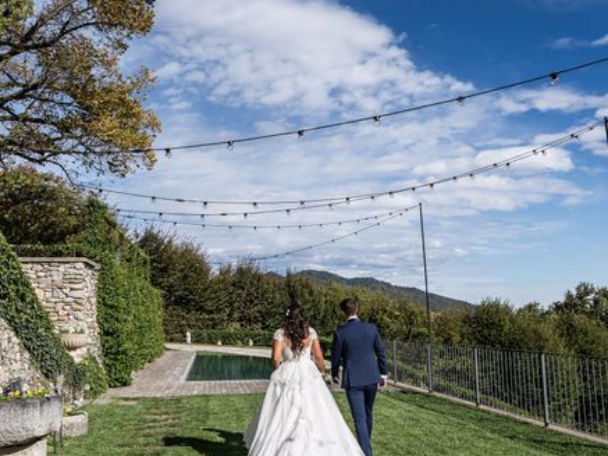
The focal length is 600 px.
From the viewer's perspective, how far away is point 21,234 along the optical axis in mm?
16849

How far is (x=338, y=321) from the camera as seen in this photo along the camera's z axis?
35132 mm

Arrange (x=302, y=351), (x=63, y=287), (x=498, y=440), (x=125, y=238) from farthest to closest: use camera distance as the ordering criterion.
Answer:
(x=125, y=238) > (x=63, y=287) > (x=498, y=440) > (x=302, y=351)

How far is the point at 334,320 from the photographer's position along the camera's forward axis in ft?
116

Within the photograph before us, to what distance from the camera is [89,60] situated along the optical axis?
15315mm

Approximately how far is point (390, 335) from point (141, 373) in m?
12.2

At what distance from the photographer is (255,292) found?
37582 millimetres

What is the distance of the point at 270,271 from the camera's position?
4007 centimetres

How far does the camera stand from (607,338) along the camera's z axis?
20422 millimetres

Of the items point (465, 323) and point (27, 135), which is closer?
point (27, 135)

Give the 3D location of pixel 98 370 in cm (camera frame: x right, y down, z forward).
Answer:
(-468, 324, 1334)

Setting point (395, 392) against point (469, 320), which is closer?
point (395, 392)

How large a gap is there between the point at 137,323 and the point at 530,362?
39.0 feet

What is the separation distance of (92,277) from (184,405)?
16.1 ft

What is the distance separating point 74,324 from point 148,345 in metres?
7.53

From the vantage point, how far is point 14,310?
9007mm

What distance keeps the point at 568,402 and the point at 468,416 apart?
1985 mm

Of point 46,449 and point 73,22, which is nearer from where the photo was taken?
point 46,449

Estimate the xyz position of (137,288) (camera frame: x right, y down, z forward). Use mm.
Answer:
(-5560, 2015, 19576)

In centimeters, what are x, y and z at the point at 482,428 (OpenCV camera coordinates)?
(270, 307, 938)

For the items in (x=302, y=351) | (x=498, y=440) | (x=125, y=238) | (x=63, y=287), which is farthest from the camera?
(x=125, y=238)

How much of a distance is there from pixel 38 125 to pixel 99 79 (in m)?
2.03

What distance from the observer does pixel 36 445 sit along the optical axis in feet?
20.3
